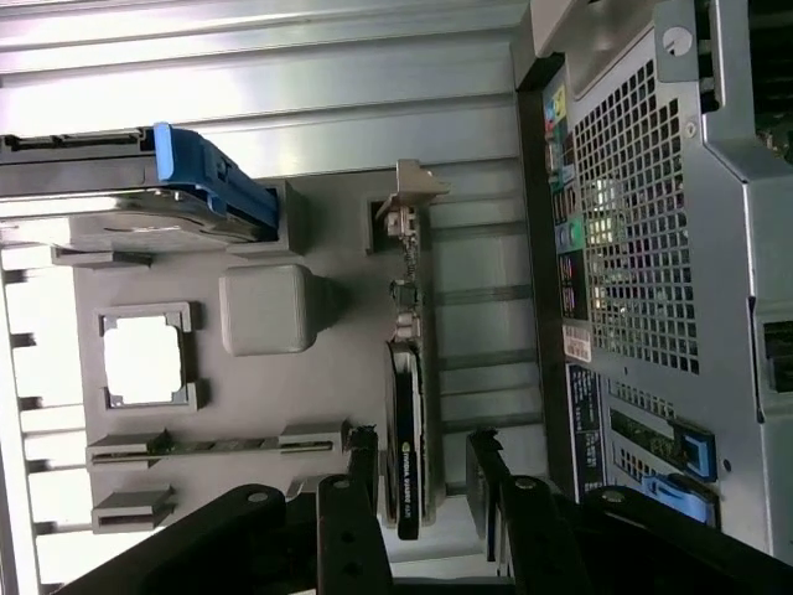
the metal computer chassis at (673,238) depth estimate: 0.17 m
